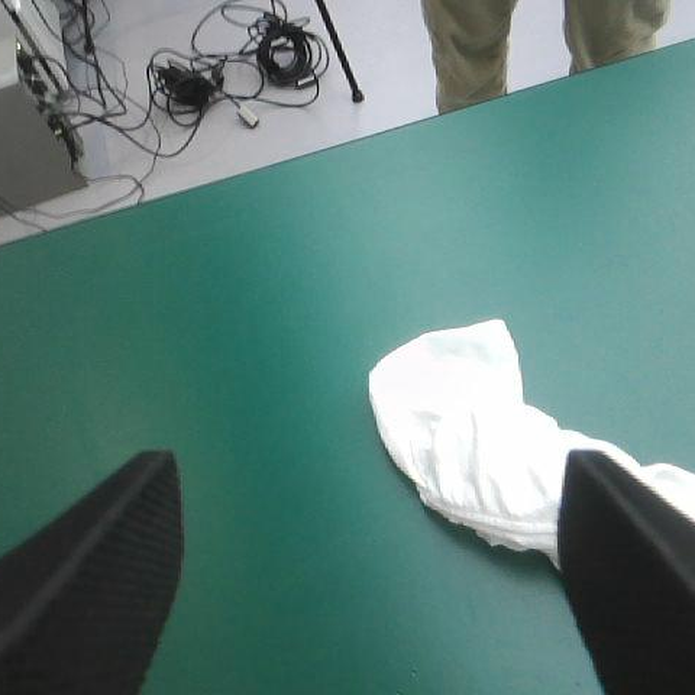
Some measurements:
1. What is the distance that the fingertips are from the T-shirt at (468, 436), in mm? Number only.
353
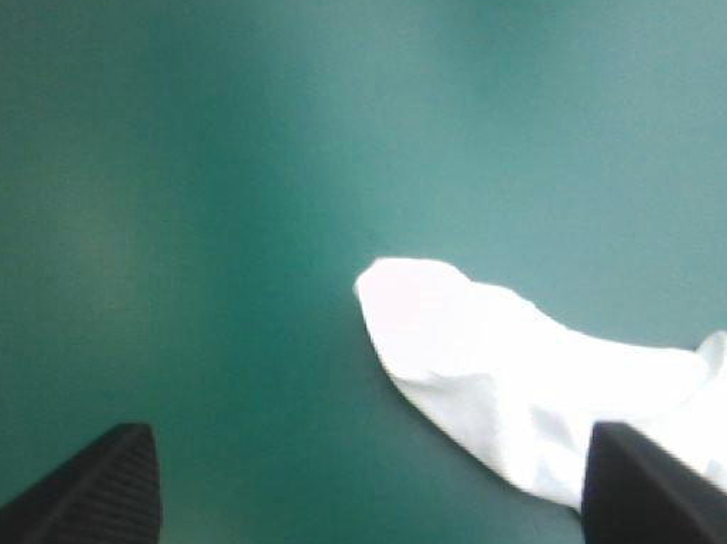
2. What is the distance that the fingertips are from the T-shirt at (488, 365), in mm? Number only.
223
